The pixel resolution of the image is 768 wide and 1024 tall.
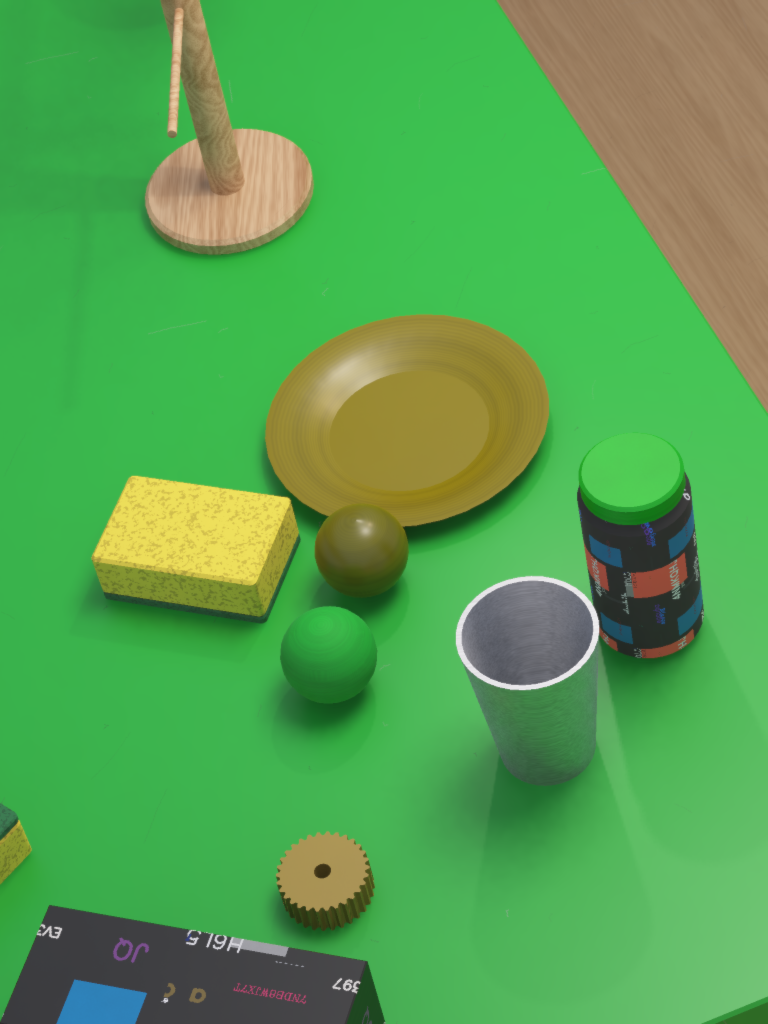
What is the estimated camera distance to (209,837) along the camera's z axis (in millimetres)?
1632

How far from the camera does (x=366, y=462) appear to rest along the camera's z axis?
1.796 metres

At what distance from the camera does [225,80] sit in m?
2.065

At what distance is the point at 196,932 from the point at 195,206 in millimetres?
626

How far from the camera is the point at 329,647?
164.1cm

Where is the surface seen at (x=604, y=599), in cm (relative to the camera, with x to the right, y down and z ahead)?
(12.6, 5.0, 163.6)

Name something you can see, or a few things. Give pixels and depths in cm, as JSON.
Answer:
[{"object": "ball", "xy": [328, 654], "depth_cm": 164.0}]

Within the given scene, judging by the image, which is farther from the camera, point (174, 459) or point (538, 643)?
point (174, 459)

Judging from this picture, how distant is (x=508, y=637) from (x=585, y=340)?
302 mm

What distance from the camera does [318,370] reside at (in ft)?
6.044

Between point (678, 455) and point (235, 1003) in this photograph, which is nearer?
point (235, 1003)

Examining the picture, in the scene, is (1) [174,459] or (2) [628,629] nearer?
(2) [628,629]

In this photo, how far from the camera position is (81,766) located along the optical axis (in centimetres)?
167.9

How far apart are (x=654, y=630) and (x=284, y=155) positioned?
0.515 m

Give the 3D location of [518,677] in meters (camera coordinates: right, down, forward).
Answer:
(0.077, 0.094, 1.630)

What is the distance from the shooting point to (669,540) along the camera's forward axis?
158.8 cm

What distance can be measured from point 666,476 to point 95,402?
457mm

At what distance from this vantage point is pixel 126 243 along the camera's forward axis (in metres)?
1.968
